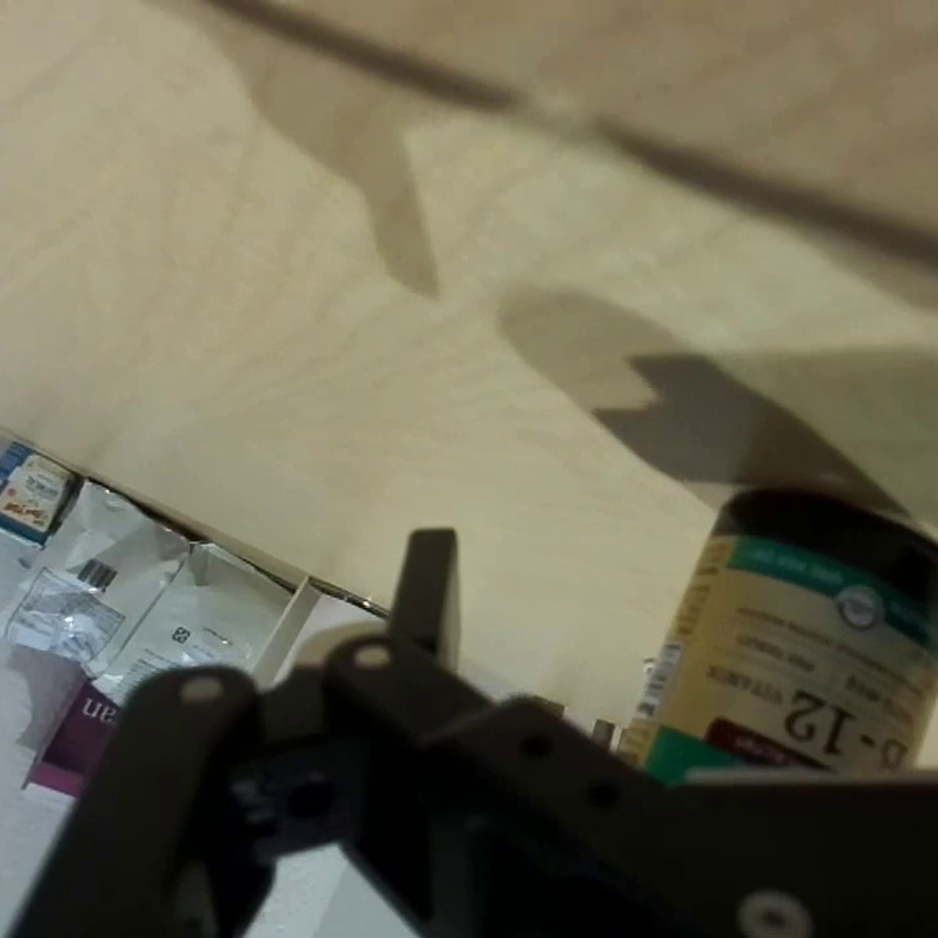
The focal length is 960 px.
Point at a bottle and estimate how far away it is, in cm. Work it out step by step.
Position in the image: (799, 654)
Opposite edges: (677, 609), (932, 712)
Size in pixels = sqrt((932 - 677)^2 + (712 - 609)^2) = 275 px
True size: about 4.3 cm
Distance from the camera = focal length * true size / size in pixels = 960 * 4.3 / 275 = 15.0 cm
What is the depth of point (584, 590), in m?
0.347
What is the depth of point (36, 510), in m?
0.910
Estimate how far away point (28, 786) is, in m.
0.993
